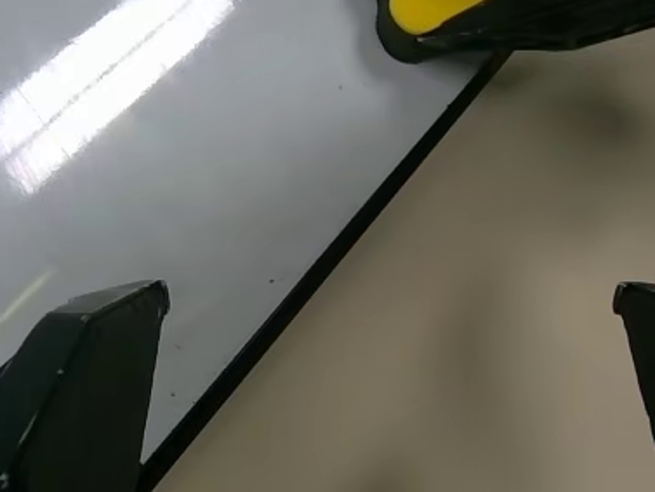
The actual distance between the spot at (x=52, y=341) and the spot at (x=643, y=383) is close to eight centimetres.
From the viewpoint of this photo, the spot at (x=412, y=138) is nineteen centimetres away.
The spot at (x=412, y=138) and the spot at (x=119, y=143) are eight centimetres apart.
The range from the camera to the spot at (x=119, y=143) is fifteen centimetres.
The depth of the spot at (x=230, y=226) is sixteen centimetres.
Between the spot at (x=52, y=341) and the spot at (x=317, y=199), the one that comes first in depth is the spot at (x=52, y=341).
